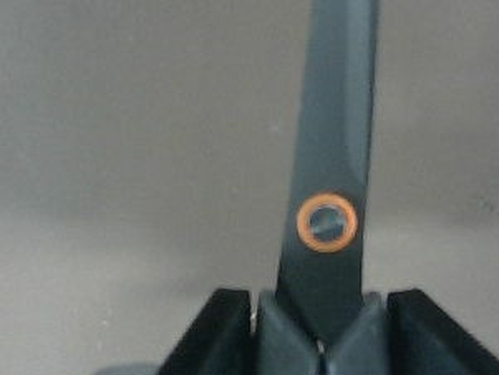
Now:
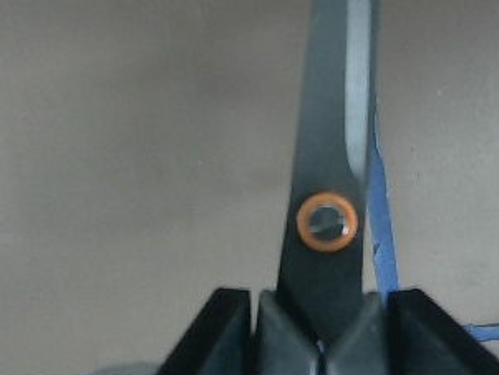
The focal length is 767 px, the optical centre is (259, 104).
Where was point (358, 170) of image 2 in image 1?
moved
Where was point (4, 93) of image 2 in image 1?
out of view
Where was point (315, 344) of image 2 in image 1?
moved
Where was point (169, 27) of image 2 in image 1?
out of view
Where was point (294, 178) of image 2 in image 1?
moved
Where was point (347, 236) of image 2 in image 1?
moved
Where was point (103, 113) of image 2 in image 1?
out of view
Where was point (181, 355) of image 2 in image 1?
on the gripper
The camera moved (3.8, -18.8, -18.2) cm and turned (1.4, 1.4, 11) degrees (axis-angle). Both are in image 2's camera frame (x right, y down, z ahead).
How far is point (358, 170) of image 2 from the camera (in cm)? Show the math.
Same point in image 1: it moved, so can't triangulate
Depth by eye: about 13.8 cm
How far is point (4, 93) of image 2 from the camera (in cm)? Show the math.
Same point in image 1: out of view, so can't triangulate
Depth by eye: about 36.1 cm
